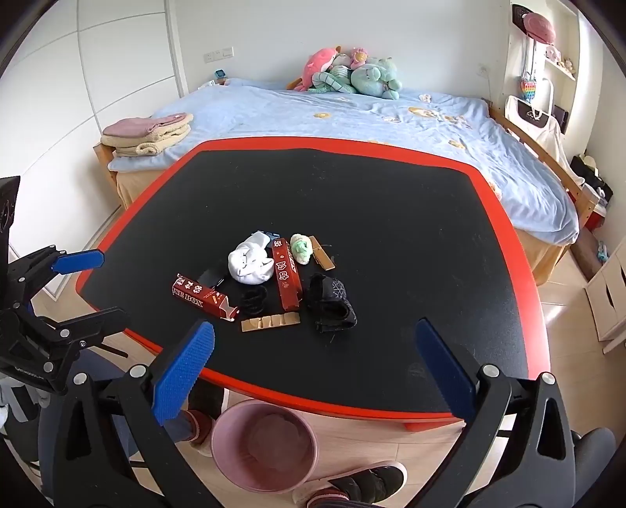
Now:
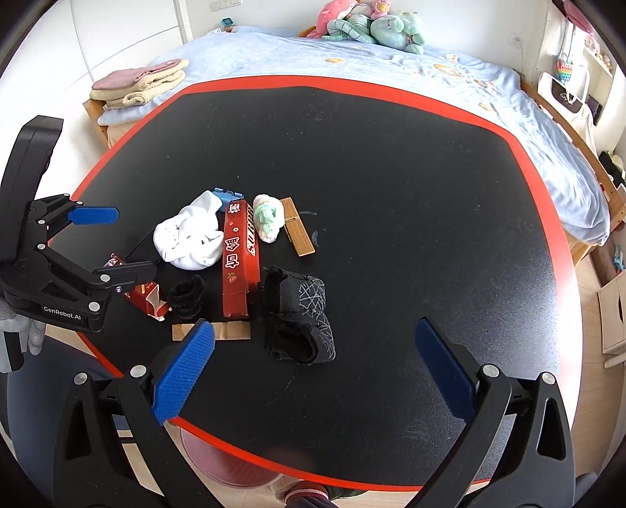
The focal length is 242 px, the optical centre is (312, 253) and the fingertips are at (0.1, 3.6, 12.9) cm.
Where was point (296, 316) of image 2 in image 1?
[333, 298]
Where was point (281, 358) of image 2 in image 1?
[322, 331]
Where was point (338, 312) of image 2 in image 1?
[354, 300]
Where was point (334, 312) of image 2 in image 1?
[352, 300]
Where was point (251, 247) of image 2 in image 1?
[293, 267]
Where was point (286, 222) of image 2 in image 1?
[314, 251]
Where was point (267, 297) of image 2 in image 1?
[313, 291]
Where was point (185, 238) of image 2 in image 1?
[251, 262]
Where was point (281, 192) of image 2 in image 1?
[305, 233]
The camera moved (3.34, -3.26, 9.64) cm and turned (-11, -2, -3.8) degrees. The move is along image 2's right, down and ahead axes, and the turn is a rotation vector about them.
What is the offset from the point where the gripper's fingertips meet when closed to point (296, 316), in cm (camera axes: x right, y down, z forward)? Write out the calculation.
Same point in image 1: (333, 298)
Lens distortion: small
Without the rotation = (333, 298) rotated by (11, 2, 3.8) degrees = (340, 253)
Shift in y = 253 - 316 = -63 px
Pixels from centre = 253 - 253 = 0 px
Depth = (focal length * move down - pixels from centre * move ahead) / shift = (242 * (-3.26) - 0 * 9.64) / (-63) = (-788.92 - 0) / (-63) = -788.92 / (-63) = 12.5 cm
Right of the camera ≈ -0.9 cm
Down from the camera ≈ 3.4 cm
Offset = (right, down, depth) - fingertips = (-0.9, 3.4, 12.5) - (0.1, 3.6, 12.9) = (-1.0, -0.2, -0.4) cm
Between the fingers? yes
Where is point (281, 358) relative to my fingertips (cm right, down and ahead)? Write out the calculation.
Same point in image 1: (322, 331)
Lens distortion: small
Without the rotation = (322, 331) rotated by (11, 2, 3.8) degrees = (326, 283)
Shift in y = 283 - 358 = -75 px
Pixels from centre = 283 - 253 = 30 px
Depth = (focal length * move down - pixels from centre * move ahead) / shift = (242 * (-3.26) - 30 * 9.64) / (-75) = (-788.92 - 289.2) / (-75) = -1078.12 / (-75) = 14.4 cm
Right of the camera ≈ -2.0 cm
Down from the camera ≈ 6.8 cm
Offset = (right, down, depth) - fingertips = (-2.0, 6.8, 14.4) - (0.1, 3.6, 12.9) = (-2.1, 3.2, 1.5) cm
Between the fingers? no
